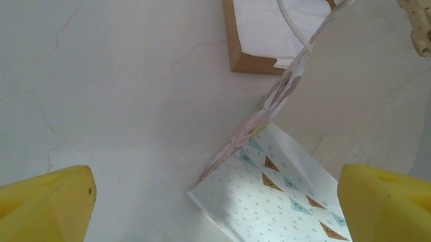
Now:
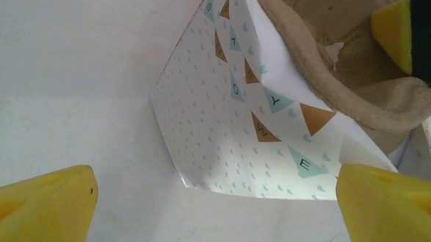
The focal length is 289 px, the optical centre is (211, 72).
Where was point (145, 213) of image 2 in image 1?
[184, 226]
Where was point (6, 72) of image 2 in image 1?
[69, 117]
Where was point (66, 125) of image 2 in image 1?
[116, 156]
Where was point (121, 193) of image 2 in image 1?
[163, 209]
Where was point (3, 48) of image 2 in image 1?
[66, 100]
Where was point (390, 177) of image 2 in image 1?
on the gripper
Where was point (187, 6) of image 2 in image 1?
[203, 54]
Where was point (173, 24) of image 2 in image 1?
[193, 69]
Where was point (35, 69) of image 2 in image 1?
[90, 114]
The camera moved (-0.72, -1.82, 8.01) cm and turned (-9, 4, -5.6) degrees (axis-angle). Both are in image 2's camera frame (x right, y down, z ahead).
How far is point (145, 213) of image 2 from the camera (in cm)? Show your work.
Same point in image 1: (184, 226)
Lens distortion: small
Corrected for the turn = (184, 226) rotated by (9, -4, 5.6) degrees = (154, 169)
Shift in y = 169 - 213 = -44 px
Pixels from centre = 169 - 72 = 97 px
Depth = (focal length * move down - pixels from centre * move ahead) / shift = (289 * (-1.82) - 97 * 8.01) / (-44) = (-525.98 - 776.97) / (-44) = -1302.95 / (-44) = 29.6 cm
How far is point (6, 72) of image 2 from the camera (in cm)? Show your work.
Same point in image 1: (69, 117)
Lens distortion: small
Corrected for the turn = (69, 117) rotated by (9, -4, 5.6) degrees = (43, 57)
Shift in x = 43 - 6 = 37 px
Pixels from centre = 43 - 211 = -168 px
Depth = (focal length * move right - pixels from centre * move ahead) / shift = (289 * (-0.72) - (-168) * 8.01) / 37 = (-208.08 - (-1345.68)) / 37 = 1137.6 / 37 = 30.7 cm
